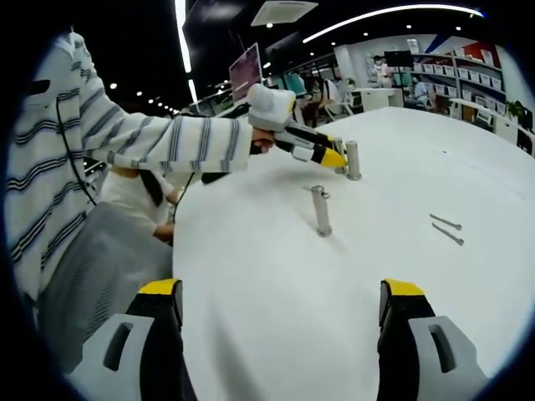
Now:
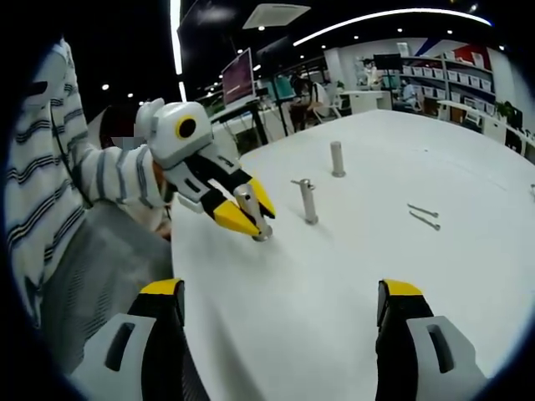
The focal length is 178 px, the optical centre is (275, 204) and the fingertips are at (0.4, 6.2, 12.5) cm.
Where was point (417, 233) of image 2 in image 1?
[438, 247]
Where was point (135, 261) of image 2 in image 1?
[135, 264]
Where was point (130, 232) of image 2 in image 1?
[129, 236]
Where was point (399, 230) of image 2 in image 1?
[420, 246]
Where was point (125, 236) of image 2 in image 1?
[124, 240]
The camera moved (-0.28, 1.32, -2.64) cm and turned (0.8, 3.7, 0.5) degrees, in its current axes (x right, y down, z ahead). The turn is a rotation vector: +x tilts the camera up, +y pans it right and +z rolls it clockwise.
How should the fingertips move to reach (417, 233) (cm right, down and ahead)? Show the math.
In image 1: (438, 247)
Lens distortion: too large to triangulate
Depth ≈ 16.7 cm
Right of the camera ≈ 17.4 cm
Down from the camera ≈ 3.5 cm
Offset = (right, down, depth) - fingertips = (17.4, 3.5, 16.7) - (0.4, 6.2, 12.5) = (17.0, -2.7, 4.2) cm
Between the fingers? no
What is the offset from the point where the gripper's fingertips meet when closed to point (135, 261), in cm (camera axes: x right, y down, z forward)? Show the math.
In image 1: (135, 264)
Lens distortion: too large to triangulate
Depth ≈ 20.0 cm
Right of the camera ≈ -21.5 cm
Down from the camera ≈ 8.8 cm
Offset = (right, down, depth) - fingertips = (-21.5, 8.8, 20.0) - (0.4, 6.2, 12.5) = (-21.9, 2.6, 7.5) cm
Between the fingers? no
